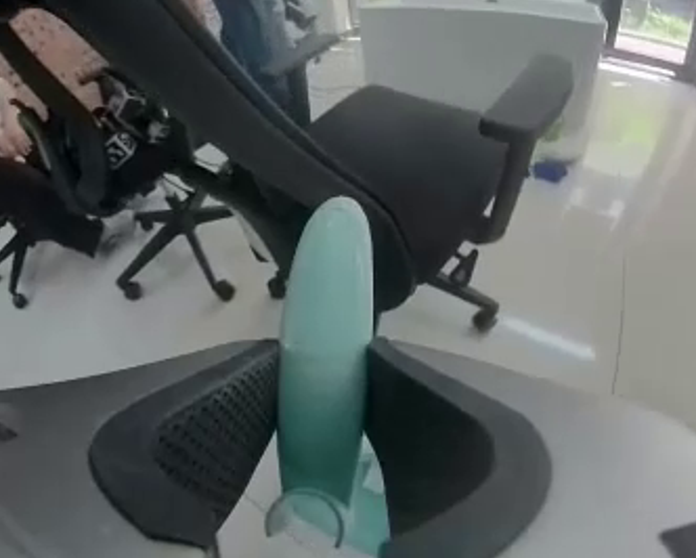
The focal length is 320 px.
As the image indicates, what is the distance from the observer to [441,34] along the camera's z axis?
2.069 meters

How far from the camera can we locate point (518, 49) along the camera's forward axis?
1830mm

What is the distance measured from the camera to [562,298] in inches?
60.90

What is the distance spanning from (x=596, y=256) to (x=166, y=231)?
97.09 inches

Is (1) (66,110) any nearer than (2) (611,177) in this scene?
Yes

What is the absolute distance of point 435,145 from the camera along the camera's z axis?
38.12 inches

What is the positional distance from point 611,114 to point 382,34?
94.08 inches

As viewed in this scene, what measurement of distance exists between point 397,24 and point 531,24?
1.167 m

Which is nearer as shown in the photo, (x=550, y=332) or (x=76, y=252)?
(x=550, y=332)

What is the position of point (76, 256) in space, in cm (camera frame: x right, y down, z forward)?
(-198.4, -3.0, 193.0)

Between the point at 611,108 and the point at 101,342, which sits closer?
the point at 101,342

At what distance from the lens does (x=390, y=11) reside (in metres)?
2.125

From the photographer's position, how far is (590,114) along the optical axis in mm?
2328

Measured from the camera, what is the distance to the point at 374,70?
2.758 metres

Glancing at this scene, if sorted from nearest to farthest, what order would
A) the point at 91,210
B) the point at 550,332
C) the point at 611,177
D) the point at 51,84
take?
the point at 51,84
the point at 91,210
the point at 550,332
the point at 611,177

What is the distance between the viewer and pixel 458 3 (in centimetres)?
206.0

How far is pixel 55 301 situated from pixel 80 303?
0.805 ft

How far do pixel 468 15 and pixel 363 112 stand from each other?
175.3 cm

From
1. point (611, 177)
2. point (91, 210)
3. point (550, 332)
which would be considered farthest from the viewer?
point (611, 177)

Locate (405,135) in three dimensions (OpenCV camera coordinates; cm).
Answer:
(20.7, -48.0, 101.0)

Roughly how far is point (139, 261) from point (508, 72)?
2944 mm

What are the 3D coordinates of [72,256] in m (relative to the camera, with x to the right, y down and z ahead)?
(-2.034, -0.026, 1.934)

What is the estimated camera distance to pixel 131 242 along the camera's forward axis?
199.5 cm
